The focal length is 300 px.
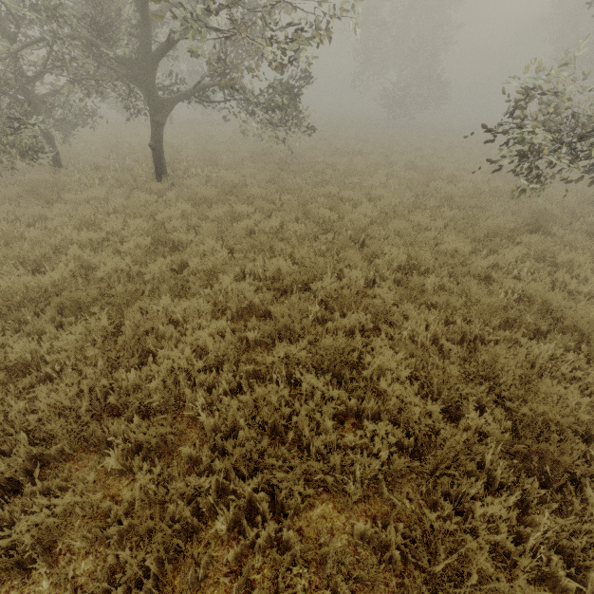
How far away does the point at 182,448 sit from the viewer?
3.06 meters

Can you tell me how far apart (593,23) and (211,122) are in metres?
29.8

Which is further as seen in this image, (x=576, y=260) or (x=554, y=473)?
(x=576, y=260)

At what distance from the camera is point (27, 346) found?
3806 mm

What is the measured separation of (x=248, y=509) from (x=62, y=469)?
1904 millimetres

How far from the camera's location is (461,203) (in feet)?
31.6

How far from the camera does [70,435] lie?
9.92 feet

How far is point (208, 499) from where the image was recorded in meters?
2.61

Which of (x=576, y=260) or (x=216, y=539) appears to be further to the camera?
(x=576, y=260)

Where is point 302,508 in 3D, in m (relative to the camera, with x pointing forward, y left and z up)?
(2.73, -0.05, -1.90)

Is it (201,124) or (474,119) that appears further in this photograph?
(474,119)

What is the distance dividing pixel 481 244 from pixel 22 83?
1434cm

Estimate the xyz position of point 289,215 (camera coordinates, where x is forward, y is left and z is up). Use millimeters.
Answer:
(8160, 190, 2182)

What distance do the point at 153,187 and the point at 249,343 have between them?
730 cm

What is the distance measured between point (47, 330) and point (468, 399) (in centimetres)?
574

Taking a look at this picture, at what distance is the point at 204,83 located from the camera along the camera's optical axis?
9967 millimetres

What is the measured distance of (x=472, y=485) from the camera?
9.15ft

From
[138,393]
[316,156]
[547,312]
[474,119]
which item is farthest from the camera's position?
[474,119]

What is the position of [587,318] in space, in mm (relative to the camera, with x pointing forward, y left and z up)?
(4662, -4442, -323)

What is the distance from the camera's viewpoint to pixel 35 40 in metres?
8.04

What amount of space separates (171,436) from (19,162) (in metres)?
14.2

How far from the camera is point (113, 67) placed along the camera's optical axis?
363 inches

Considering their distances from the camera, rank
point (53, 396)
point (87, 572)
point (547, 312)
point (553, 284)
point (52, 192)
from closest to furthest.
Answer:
point (87, 572) < point (53, 396) < point (547, 312) < point (553, 284) < point (52, 192)
